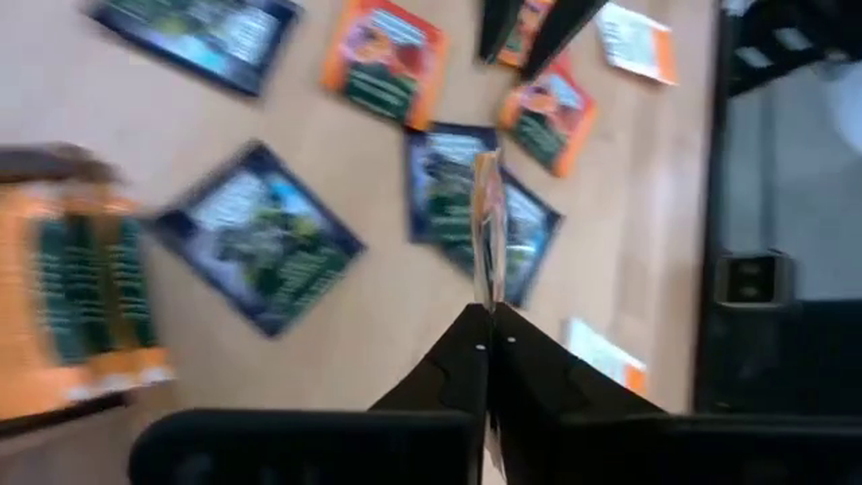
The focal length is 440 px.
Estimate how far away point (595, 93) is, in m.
0.341
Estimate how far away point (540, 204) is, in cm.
28.8
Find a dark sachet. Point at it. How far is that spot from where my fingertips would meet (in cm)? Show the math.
Where the fingertips would meet: at (475, 323), depth ≈ 11.0 cm
Dark sachet: at (259, 236), depth ≈ 20.5 cm
Ahead = object depth - fingertip depth = 20.5 - 11.0 = 9.5 cm
Right of the fingertips ≈ -9.3 cm
Down from the fingertips ≈ -2.4 cm
Distance = √(ahead² + right² + down²) = √(9.5² + (-9.3)² + (-2.4)²) = 13.5 cm
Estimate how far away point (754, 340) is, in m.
0.341
